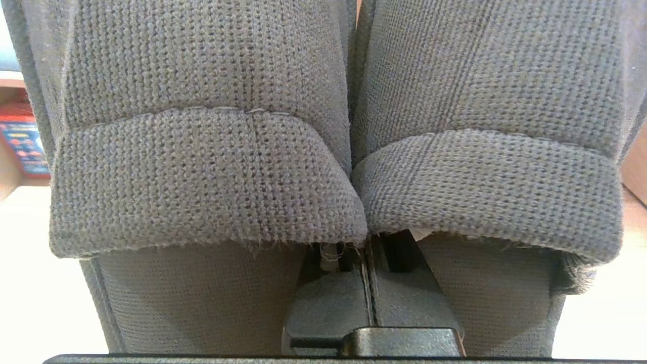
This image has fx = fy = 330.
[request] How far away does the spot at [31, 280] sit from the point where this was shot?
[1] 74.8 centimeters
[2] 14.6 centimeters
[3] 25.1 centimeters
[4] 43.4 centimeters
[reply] [1]
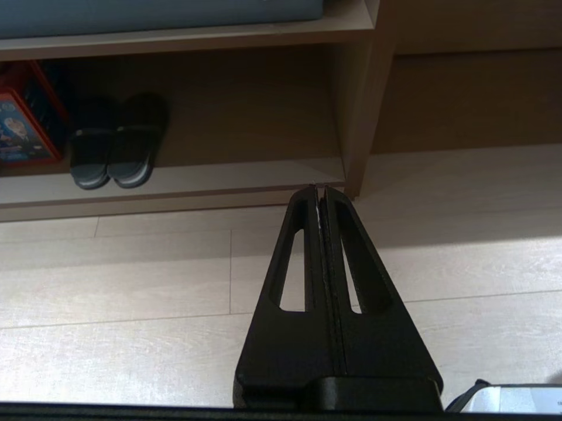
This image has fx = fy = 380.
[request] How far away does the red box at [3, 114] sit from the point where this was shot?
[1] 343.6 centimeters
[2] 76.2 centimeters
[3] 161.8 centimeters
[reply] [2]
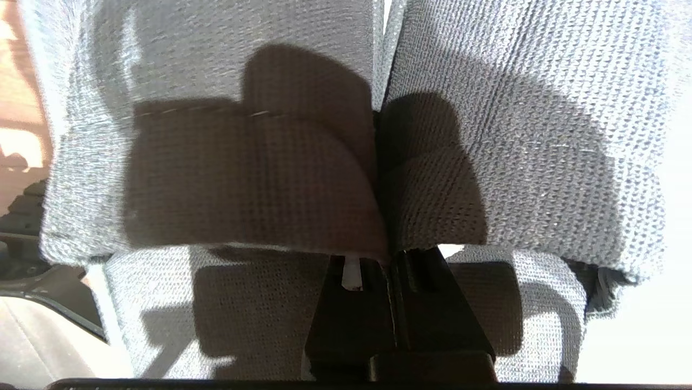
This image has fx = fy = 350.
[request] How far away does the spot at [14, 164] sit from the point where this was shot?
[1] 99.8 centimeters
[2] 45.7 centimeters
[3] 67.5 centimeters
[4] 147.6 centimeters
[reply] [2]
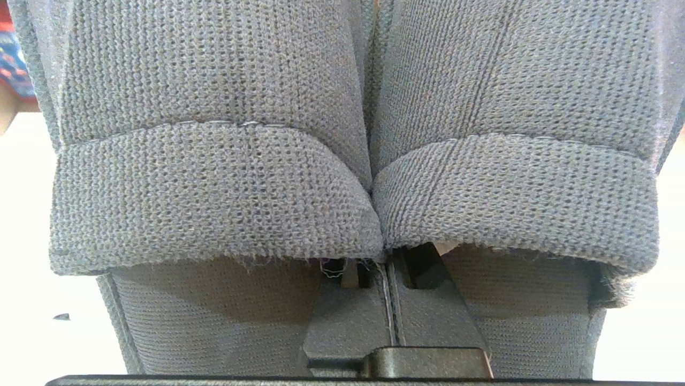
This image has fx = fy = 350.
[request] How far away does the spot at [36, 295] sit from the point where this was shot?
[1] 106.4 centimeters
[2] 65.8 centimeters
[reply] [2]
